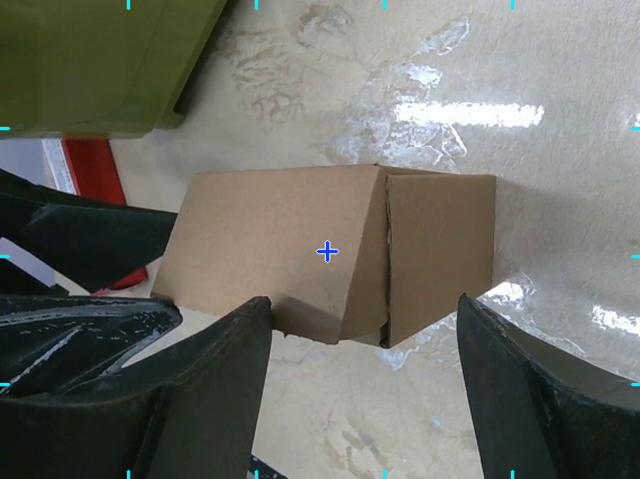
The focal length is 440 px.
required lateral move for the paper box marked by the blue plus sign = Left.
